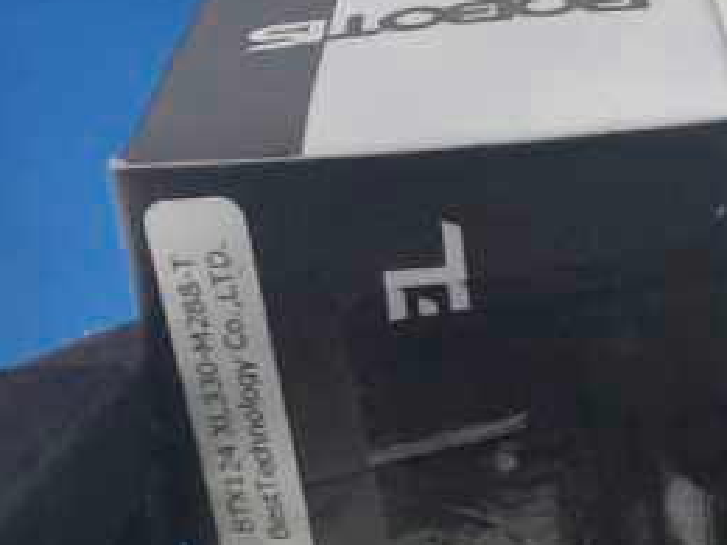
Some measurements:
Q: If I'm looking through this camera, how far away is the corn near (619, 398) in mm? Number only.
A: can't see any corn
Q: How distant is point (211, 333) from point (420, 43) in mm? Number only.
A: 31
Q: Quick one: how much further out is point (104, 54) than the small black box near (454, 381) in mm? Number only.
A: 224
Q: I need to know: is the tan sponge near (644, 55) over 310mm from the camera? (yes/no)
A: not found
